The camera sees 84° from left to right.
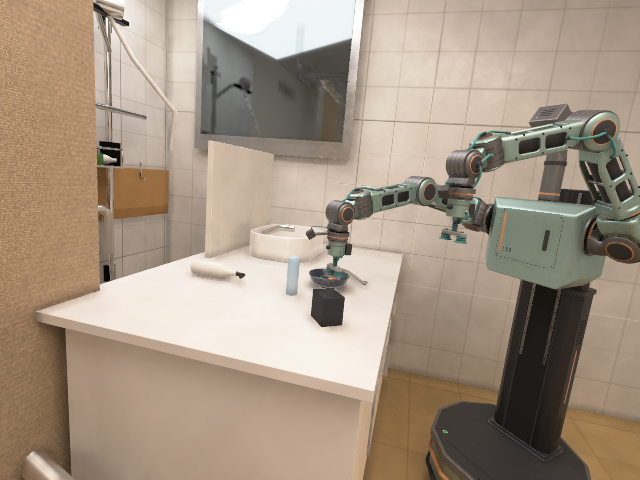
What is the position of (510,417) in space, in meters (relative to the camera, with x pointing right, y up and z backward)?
(0.777, -0.724, -1.438)

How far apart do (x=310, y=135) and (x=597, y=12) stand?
5.325 ft

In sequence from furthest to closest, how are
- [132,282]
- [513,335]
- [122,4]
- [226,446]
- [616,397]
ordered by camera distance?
[616,397]
[122,4]
[513,335]
[132,282]
[226,446]

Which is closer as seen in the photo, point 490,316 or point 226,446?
point 226,446

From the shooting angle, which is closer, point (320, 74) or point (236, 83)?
point (320, 74)

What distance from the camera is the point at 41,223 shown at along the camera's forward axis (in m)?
0.97

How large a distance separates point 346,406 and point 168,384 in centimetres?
49.5

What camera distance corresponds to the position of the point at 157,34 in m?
2.36

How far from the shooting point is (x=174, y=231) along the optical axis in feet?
8.79

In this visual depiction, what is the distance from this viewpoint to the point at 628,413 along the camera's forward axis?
2.04 metres

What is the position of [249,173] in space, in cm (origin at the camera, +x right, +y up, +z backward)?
(-40.3, 38.0, -201.5)

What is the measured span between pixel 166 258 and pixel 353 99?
5.956ft

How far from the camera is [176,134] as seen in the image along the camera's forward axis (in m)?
2.55

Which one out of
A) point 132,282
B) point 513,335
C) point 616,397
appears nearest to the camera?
point 132,282

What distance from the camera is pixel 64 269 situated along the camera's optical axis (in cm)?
105.4

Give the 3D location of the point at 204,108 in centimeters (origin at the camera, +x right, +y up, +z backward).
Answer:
(-78.3, 89.1, -238.8)

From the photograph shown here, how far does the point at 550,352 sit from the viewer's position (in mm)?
1300

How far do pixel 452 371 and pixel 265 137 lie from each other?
6.379 ft

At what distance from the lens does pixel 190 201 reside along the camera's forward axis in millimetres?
2605

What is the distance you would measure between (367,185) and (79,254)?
1607mm

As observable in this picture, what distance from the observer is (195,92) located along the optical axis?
97.08 inches

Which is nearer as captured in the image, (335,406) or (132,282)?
(335,406)

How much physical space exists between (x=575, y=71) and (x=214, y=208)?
6.615 feet
